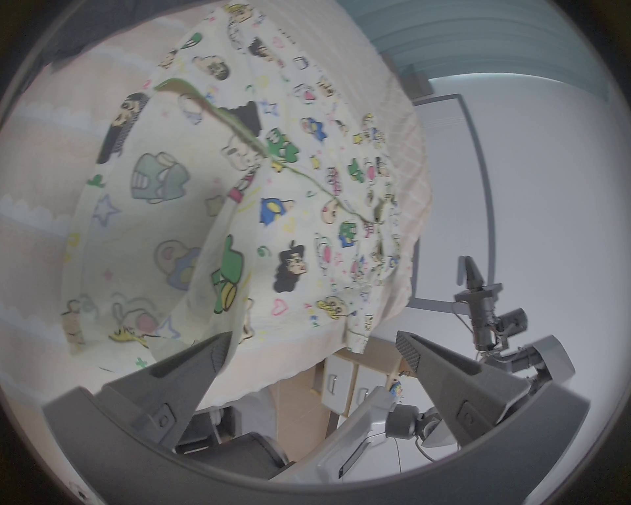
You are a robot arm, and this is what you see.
Q1. From the camera's point of view, is the surface at x=198, y=145 more than 2 inches away?
[A] Yes
[B] No
A1. A

Q2. hey which is further back, the surface at x=342, y=105 or the surface at x=404, y=166
[A] the surface at x=342, y=105
[B] the surface at x=404, y=166
A2. B

Q3. Tell me the distance from the viewpoint to the surface at x=204, y=169.
[A] 19.3 inches
[B] 9.8 inches
[C] 5.0 inches
A3. C

